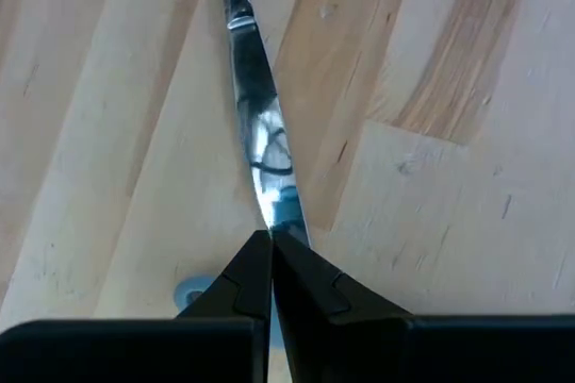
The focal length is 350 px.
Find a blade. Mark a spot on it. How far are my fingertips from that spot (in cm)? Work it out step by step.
Where the fingertips would meet: at (277, 247), depth: about 10.9 cm
Blade: at (260, 115), depth: about 14.5 cm
Forward = object depth - fingertip depth = 14.5 - 10.9 = 3.6 cm
Right of the fingertips: about -0.4 cm
Down from the fingertips: about -4.9 cm
Distance = sqrt(forward^2 + right^2 + down^2) = sqrt(3.6^2 + (-0.4)^2 + (-4.9)^2) = 6.1 cm
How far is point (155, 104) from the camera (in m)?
0.158
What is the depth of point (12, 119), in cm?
17.1
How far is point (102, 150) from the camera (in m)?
0.161
